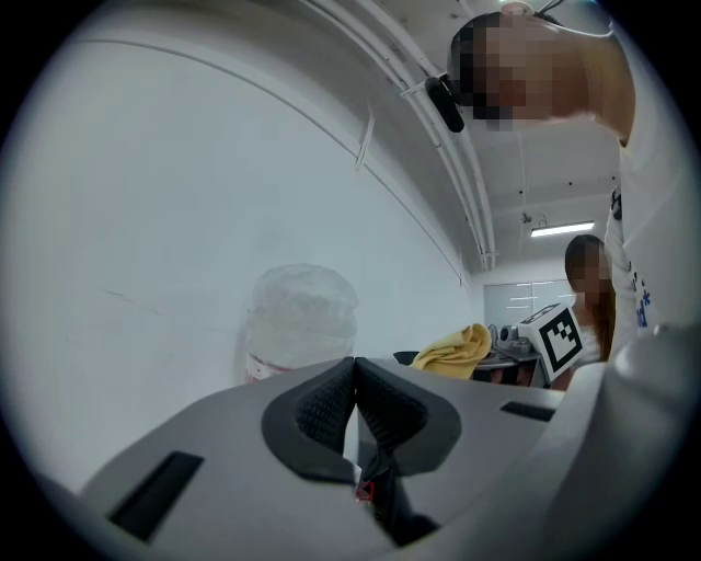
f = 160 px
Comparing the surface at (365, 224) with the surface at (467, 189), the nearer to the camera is the surface at (365, 224).
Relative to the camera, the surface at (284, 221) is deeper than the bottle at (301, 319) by 0.227 m.
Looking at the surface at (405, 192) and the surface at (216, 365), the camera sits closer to the surface at (216, 365).
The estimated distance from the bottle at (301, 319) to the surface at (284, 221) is 0.366 m.
